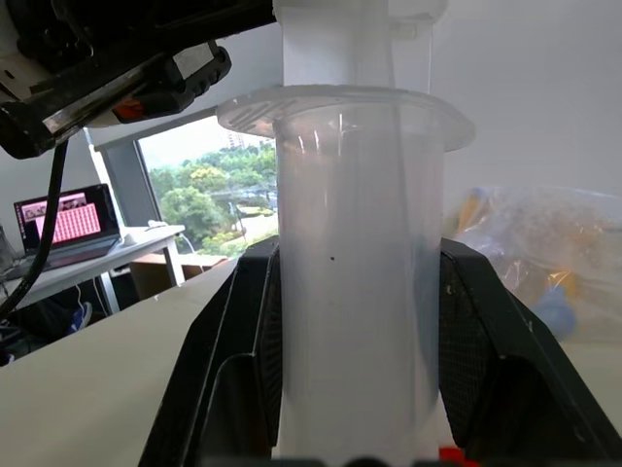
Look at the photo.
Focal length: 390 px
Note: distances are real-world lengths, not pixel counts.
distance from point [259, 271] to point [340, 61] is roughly five centimetres
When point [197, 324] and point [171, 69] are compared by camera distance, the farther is point [171, 69].
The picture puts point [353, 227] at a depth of seven centimetres.
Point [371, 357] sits eight centimetres from the camera.
